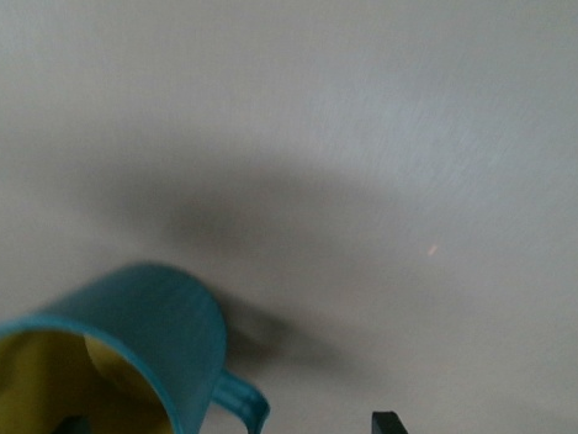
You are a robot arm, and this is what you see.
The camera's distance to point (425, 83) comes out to 21.5 cm.
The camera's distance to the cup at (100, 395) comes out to 21.9 cm.
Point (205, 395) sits 18.2 cm from the camera.
